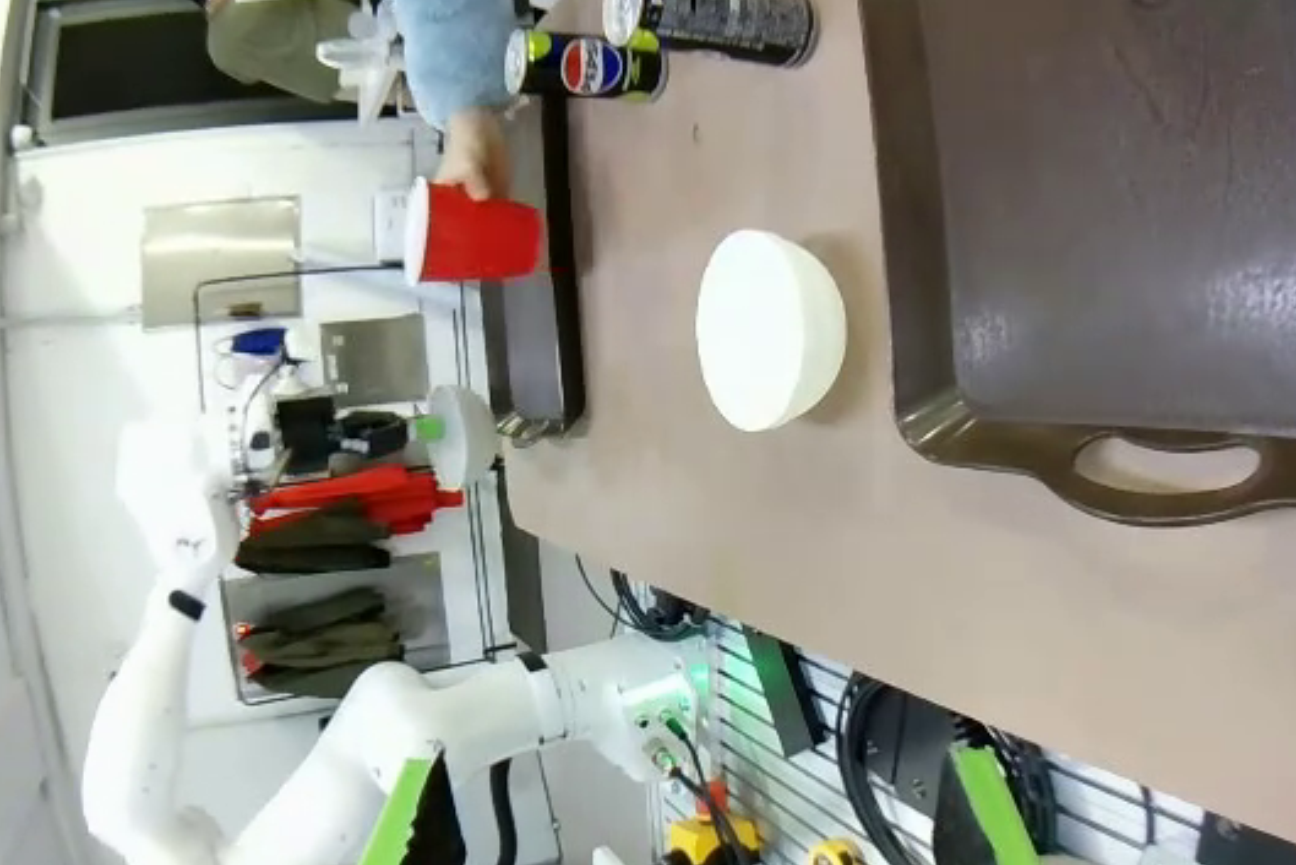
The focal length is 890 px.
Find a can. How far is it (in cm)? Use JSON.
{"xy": [696, 11], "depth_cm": 42.3}
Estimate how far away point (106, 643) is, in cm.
363.7
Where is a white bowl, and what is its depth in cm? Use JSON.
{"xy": [772, 307], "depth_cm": 46.2}
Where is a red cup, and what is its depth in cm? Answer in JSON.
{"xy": [461, 238], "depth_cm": 83.7}
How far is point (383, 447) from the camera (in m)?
0.883
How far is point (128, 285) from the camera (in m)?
3.405
